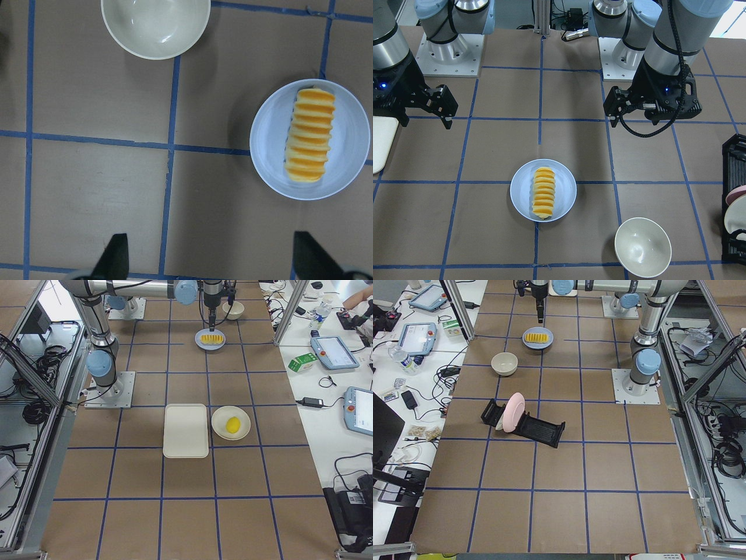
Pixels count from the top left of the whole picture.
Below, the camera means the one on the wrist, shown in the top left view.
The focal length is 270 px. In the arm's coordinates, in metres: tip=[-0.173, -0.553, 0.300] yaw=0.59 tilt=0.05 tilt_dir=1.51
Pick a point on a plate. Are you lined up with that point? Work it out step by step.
Plate: at (268, 146)
Spot straight below the gripper: (190, 162)
Gap right in the image ≈ 0.134 m
Gap up in the image ≈ 0.024 m
Image right, in the arm's axes = (cos(yaw), sin(yaw)) = (cos(0.59), sin(0.59)) = (0.831, 0.556)
Image up, in the arm's axes = (-sin(yaw), cos(yaw)) = (-0.556, 0.831)
Move = gap right × image right + gap up × image up = 0.134 × (0.831, 0.556) + 0.024 × (-0.556, 0.831) = (0.098, 0.094) m
New position = tip + move = (-0.173, -0.553) + (0.098, 0.094) = (-0.075, -0.459) m
Length of the move = √(0.098² + 0.094²) = 0.136 m
Lined up (within 0.02 m)? 0.136 ≥ 0.02, so no
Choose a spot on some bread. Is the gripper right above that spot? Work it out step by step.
Bread: at (309, 142)
Spot straight below the gripper: (190, 162)
Gap right in the image ≈ 0.185 m
Gap up in the image ≈ 0.032 m
Image right, in the arm's axes = (cos(yaw), sin(yaw)) = (cos(0.59), sin(0.59)) = (0.831, 0.556)
Image up, in the arm's axes = (-sin(yaw), cos(yaw)) = (-0.556, 0.831)
Move = gap right × image right + gap up × image up = 0.185 × (0.831, 0.556) + 0.032 × (-0.556, 0.831) = (0.136, 0.129) m
New position = tip + move = (-0.173, -0.553) + (0.136, 0.129) = (-0.037, -0.424) m
Length of the move = √(0.136² + 0.129²) = 0.187 m
Lined up (within 0.02 m)? 0.187 ≥ 0.02, so no
